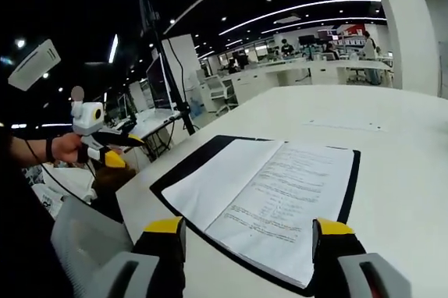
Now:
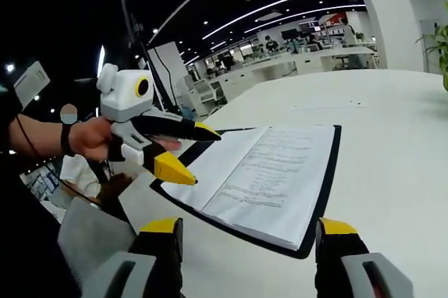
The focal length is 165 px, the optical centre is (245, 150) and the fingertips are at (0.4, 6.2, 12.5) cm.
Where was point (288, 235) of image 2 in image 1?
[297, 275]
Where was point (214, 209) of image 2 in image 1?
[219, 232]
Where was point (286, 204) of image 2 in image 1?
[299, 240]
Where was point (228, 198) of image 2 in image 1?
[235, 222]
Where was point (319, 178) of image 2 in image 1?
[335, 212]
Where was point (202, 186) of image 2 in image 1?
[207, 202]
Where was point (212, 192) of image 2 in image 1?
[218, 211]
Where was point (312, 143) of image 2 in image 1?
[330, 170]
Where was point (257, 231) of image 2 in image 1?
[266, 266]
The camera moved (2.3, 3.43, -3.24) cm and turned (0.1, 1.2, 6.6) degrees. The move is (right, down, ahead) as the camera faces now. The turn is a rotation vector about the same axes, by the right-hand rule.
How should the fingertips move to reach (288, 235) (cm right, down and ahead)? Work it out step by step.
In image 1: (297, 275)
Lens distortion: too large to triangulate
Depth by eye ≈ 18.2 cm
Right of the camera ≈ 5.3 cm
Down from the camera ≈ 10.7 cm
Offset = (right, down, depth) − fingertips = (5.3, 10.7, 18.2) − (0.4, 6.2, 12.5) = (4.9, 4.5, 5.7) cm
If I closed now, would that point be between the fingertips? no
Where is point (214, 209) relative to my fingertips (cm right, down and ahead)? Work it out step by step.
In image 1: (219, 232)
Lens distortion: too large to triangulate
Depth by eye ≈ 27.3 cm
Right of the camera ≈ -5.5 cm
Down from the camera ≈ 10.4 cm
Offset = (right, down, depth) − fingertips = (-5.5, 10.4, 27.3) − (0.4, 6.2, 12.5) = (-5.9, 4.2, 14.8) cm
If I closed now, would that point be between the fingertips? no
